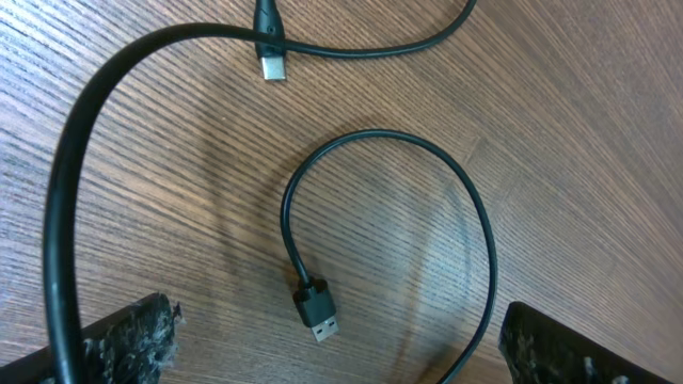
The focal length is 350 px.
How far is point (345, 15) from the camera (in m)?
0.133
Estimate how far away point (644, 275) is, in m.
0.268
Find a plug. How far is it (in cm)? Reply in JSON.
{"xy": [314, 303], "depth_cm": 14.3}
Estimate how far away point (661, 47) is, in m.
0.219
